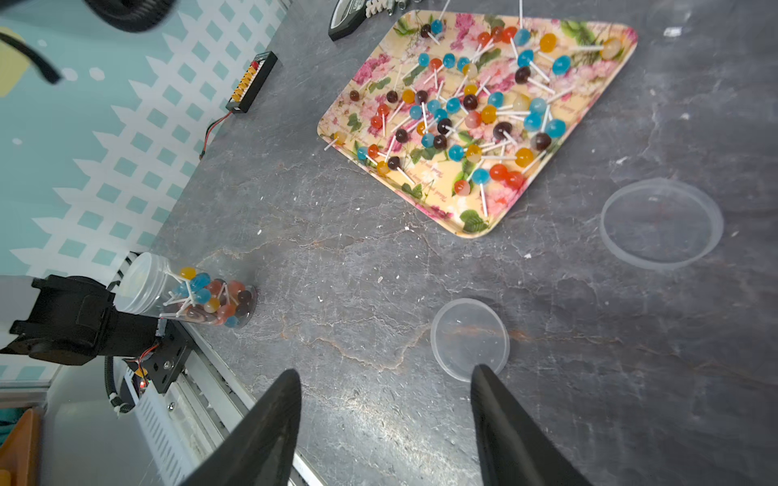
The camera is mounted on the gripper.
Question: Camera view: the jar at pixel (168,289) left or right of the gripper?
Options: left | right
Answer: left

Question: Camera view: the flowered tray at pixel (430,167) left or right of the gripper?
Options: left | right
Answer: right

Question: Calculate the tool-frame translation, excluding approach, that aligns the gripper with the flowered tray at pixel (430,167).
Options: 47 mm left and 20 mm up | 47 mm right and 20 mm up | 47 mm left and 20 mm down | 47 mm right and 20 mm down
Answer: 47 mm right and 20 mm up

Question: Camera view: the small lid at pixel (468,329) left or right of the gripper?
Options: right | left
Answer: right

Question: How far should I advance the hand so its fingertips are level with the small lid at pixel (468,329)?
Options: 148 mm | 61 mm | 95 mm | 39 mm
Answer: 95 mm

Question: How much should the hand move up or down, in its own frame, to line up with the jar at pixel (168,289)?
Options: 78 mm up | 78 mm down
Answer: 78 mm down

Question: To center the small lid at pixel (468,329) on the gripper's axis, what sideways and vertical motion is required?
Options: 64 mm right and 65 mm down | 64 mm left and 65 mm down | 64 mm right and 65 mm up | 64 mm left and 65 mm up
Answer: 64 mm right and 65 mm down

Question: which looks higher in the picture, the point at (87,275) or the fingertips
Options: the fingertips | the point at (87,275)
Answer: the point at (87,275)

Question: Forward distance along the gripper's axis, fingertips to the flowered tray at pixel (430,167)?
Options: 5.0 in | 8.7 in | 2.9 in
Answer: 8.7 in

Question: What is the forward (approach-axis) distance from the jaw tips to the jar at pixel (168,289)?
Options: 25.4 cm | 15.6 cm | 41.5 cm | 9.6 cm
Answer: 15.6 cm

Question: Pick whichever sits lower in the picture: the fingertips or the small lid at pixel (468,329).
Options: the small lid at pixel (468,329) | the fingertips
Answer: the fingertips

